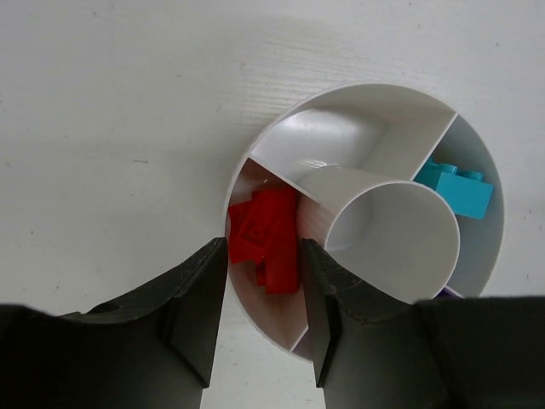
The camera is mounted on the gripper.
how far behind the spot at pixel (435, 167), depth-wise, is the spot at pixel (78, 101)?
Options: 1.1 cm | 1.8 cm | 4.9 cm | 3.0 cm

4.9 cm

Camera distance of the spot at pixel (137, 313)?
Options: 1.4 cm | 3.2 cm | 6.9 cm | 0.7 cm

6.9 cm

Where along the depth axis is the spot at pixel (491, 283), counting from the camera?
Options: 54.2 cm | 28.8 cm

28.8 cm

